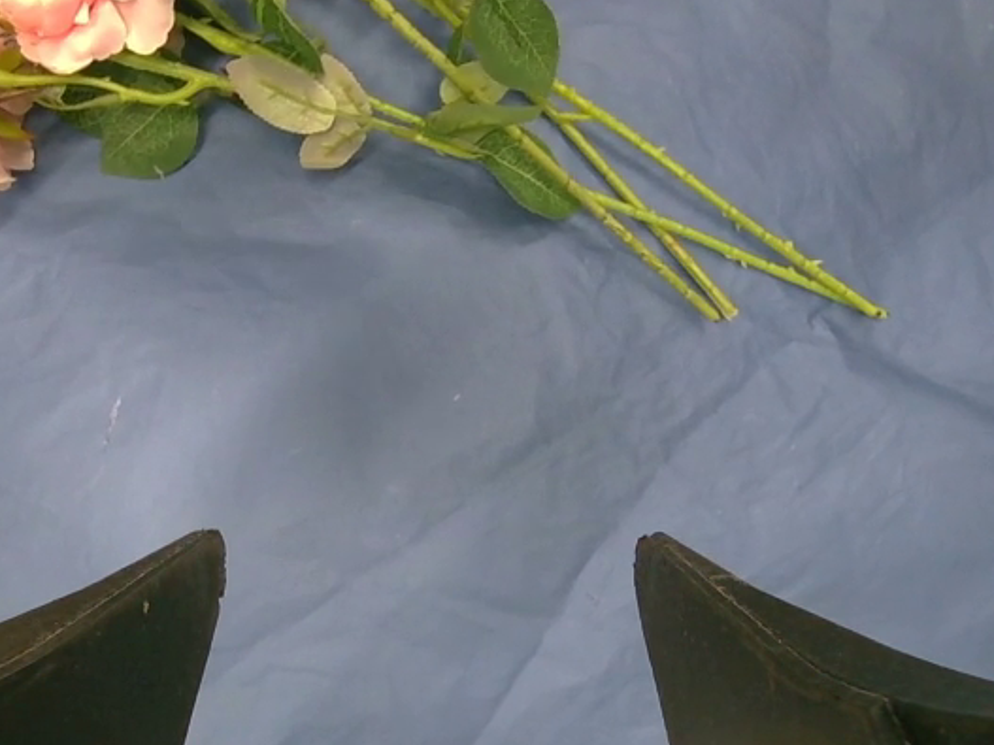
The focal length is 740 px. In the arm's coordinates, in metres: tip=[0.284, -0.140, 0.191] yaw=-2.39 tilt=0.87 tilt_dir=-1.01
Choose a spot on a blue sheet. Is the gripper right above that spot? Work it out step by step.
Blue sheet: at (429, 400)
Spot straight below the gripper: (354, 489)
Error right in the picture ≈ 0.032 m
Error up in the picture ≈ 0.039 m
Picture right, in the arm's axes = (cos(yaw), sin(yaw)) = (cos(-2.39), sin(-2.39)) = (-0.731, -0.683)
Picture up, in the arm's axes = (-sin(yaw), cos(yaw)) = (0.683, -0.731)
Move = error right × picture right + error up × picture up = 0.032 × (-0.731, -0.683) + 0.039 × (0.683, -0.731) = (0.003, -0.050) m
Target = tip + move = (0.284, -0.140) + (0.003, -0.050) = (0.287, -0.190) m
Length of the move = √(0.003² + (-0.050)²) = 0.050 m
Lined up (within 0.02 m)? 0.050 ≥ 0.02, so no
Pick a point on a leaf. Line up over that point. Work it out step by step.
Leaf: at (510, 27)
Spot straight below the gripper: (354, 489)
Error right in the picture ≈ 0.048 m
Error up in the picture ≈ 0.164 m
Picture right, in the arm's axes = (cos(yaw), sin(yaw)) = (cos(-2.39), sin(-2.39)) = (-0.731, -0.683)
Picture up, in the arm's axes = (-sin(yaw), cos(yaw)) = (0.683, -0.731)
Move = error right × picture right + error up × picture up = 0.048 × (-0.731, -0.683) + 0.164 × (0.683, -0.731) = (0.077, -0.153) m
Target = tip + move = (0.284, -0.140) + (0.077, -0.153) = (0.361, -0.293) m
Length of the move = √(0.077² + (-0.153)²) = 0.171 m
Lined up before the move (within 0.02 m)? 0.171 ≥ 0.02, so no
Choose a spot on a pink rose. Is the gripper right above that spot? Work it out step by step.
Pink rose: at (65, 31)
Spot straight below the gripper: (354, 489)
Error right in the picture ≈ -0.099 m
Error up in the picture ≈ 0.157 m
Picture right, in the arm's axes = (cos(yaw), sin(yaw)) = (cos(-2.39), sin(-2.39)) = (-0.731, -0.683)
Picture up, in the arm's axes = (-sin(yaw), cos(yaw)) = (0.683, -0.731)
Move = error right × picture right + error up × picture up = -0.099 × (-0.731, -0.683) + 0.157 × (0.683, -0.731) = (0.180, -0.047) m
Target = tip + move = (0.284, -0.140) + (0.180, -0.047) = (0.464, -0.187) m
Length of the move = √(0.180² + (-0.047)²) = 0.186 m
Lined up (within 0.02 m)? 0.186 ≥ 0.02, so no
